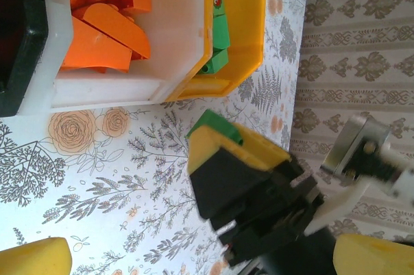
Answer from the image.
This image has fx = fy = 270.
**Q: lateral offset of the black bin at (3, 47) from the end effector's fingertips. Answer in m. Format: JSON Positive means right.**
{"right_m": -0.094}

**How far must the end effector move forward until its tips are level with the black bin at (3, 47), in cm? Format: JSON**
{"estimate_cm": 6.4}

